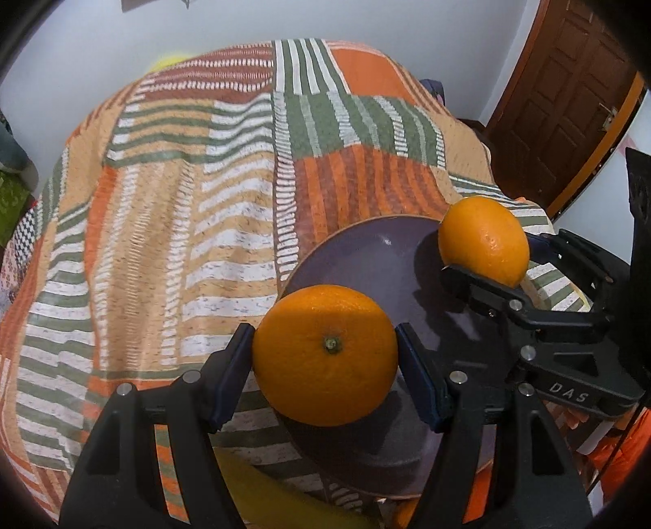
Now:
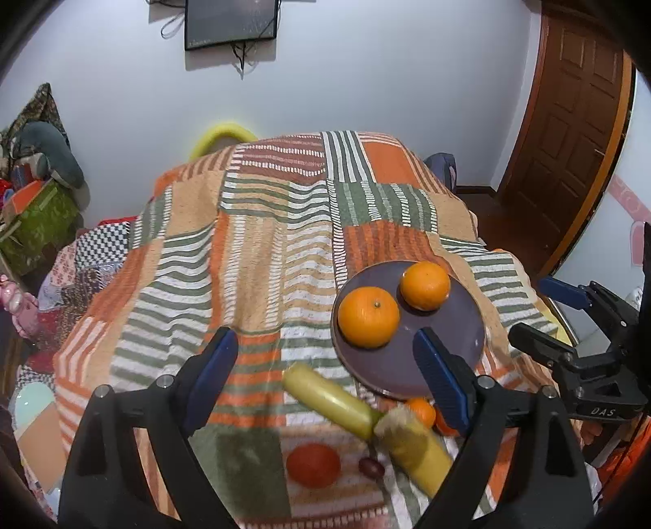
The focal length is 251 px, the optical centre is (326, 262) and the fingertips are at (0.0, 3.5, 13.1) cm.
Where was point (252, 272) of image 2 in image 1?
[135, 265]
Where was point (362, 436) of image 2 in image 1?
out of view
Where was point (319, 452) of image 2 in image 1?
out of view
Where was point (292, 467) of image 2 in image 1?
out of view
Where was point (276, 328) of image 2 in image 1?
[174, 371]
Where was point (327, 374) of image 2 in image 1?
[267, 457]
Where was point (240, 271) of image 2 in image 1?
[113, 267]
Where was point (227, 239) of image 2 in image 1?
[109, 210]
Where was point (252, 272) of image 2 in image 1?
[134, 263]
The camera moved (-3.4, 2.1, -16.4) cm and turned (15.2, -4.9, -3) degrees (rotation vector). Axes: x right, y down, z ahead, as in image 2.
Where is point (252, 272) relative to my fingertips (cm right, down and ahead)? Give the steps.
Same point in image 1: (135, 265)
Lens distortion: too large to triangulate
Depth by eye ≈ 31.8 cm
Right of the camera ≈ -9.8 cm
Down from the camera ≈ 1.4 cm
From the fingertips = (right, down, depth) - fingertips = (-9.8, 1.4, 31.8) - (0.0, 3.5, 13.1) = (-9.8, -2.1, 18.7) cm
Is that point where the fingertips would close? no
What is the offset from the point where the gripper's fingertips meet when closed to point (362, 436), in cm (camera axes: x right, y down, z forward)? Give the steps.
Same point in image 1: out of view, so can't triangulate
Depth by eye ≈ 19.0 cm
Right of the camera ≈ 3.3 cm
Down from the camera ≈ 16.2 cm
From the fingertips = (right, down, depth) - fingertips = (3.3, 16.2, 19.0) - (0.0, 3.5, 13.1) = (3.3, 12.7, 5.9) cm
Is that point where the fingertips would close? no
